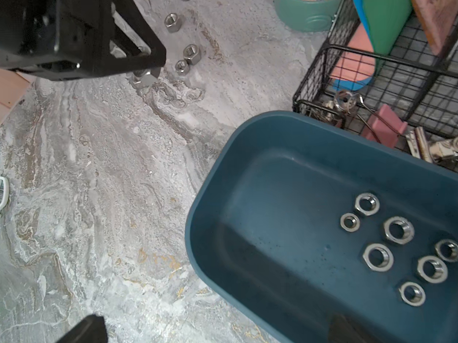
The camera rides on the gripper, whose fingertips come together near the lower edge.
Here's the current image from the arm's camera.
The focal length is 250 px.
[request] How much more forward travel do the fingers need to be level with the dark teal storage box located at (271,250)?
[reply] Still 5.7 in.
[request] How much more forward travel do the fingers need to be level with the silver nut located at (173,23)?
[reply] Still 15.5 in.
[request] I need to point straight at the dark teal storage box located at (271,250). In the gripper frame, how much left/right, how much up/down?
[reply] In the end effector's frame, pointing the fingers straight at the dark teal storage box located at (271,250) calls for a shift of 2.1 in to the right and 3.4 in down.
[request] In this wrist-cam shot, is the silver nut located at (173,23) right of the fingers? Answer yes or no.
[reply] No.
